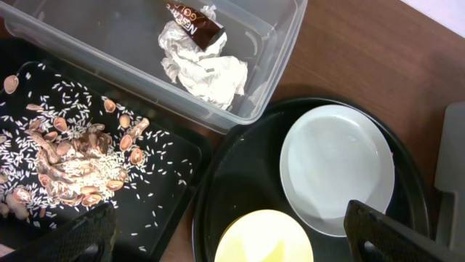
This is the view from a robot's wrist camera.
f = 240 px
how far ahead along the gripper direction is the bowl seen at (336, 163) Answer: 231 mm or so.
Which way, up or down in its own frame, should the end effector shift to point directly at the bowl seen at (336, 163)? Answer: Move the gripper down.
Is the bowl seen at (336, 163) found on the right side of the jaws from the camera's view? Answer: yes
